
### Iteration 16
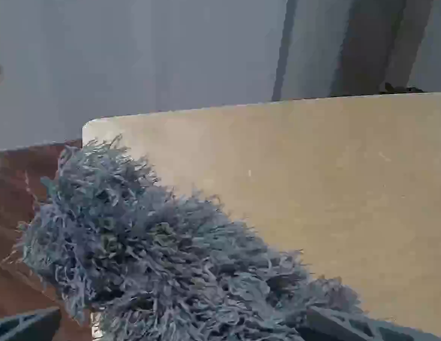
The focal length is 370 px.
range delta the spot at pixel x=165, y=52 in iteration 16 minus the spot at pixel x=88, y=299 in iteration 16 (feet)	4.2

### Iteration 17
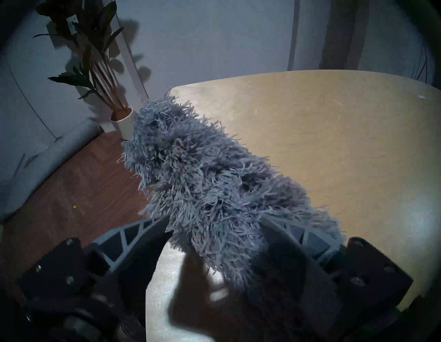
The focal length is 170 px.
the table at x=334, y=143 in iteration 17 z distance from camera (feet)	0.7
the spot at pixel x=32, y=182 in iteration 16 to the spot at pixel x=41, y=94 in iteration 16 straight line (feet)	1.3
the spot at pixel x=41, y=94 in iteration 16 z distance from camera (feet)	5.1
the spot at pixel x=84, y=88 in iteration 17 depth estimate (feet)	3.9
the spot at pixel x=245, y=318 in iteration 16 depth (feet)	0.6
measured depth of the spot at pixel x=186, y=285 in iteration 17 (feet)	0.5
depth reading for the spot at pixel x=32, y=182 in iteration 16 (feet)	4.8
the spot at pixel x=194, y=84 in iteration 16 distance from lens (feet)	5.3
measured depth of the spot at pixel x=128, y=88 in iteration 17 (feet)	4.2
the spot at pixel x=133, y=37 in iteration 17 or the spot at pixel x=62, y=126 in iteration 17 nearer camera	spot at pixel x=133, y=37 in iteration 17
